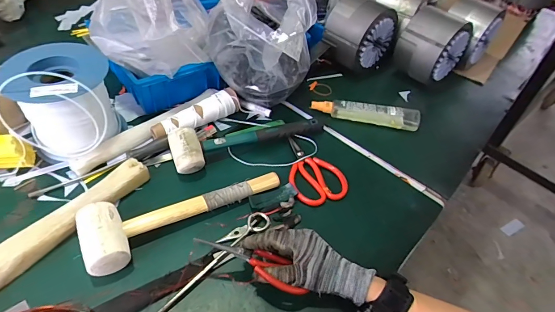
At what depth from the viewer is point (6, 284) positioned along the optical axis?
42.7cm

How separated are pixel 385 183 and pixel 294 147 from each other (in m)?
0.171

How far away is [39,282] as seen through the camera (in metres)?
0.436

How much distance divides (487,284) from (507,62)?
810 mm

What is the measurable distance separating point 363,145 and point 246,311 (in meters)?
0.380

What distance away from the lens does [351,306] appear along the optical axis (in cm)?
43.2

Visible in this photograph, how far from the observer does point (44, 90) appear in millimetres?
488

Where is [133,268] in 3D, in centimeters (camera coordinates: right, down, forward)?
(-19.1, 15.0, 46.1)

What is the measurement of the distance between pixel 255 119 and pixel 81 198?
0.334m

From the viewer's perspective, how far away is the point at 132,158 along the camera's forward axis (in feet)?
1.857

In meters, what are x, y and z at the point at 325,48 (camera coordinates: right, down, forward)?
(0.107, -0.241, 0.782)

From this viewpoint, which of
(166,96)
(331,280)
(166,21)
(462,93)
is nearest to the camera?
(331,280)

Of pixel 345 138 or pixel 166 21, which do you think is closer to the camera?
pixel 166 21

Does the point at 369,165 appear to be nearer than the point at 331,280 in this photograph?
No

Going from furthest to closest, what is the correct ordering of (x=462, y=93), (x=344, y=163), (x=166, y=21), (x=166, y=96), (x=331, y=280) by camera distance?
(x=462, y=93) > (x=166, y=96) > (x=344, y=163) > (x=166, y=21) > (x=331, y=280)

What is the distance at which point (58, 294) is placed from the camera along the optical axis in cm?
42.8

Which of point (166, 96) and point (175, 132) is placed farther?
point (166, 96)

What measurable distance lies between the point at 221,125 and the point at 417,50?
44.5 centimetres

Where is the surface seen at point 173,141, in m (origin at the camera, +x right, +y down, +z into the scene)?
(-0.170, -0.024, 0.567)

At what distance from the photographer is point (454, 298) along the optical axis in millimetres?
1191

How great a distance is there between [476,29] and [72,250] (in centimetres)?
93.1

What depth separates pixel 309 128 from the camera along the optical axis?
652mm

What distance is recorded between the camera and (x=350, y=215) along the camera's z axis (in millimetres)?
561
